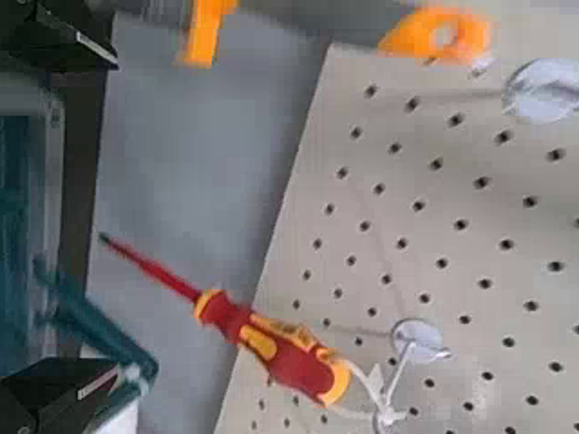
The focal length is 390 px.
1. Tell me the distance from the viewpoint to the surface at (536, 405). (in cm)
I'd say 24.6cm.
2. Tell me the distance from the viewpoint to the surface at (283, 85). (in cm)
I'd say 32.0cm.
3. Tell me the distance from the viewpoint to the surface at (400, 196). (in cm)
I'd say 26.2cm.
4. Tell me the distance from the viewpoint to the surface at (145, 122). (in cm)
I'd say 40.8cm.
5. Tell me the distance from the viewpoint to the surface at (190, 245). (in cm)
I'd say 40.9cm.
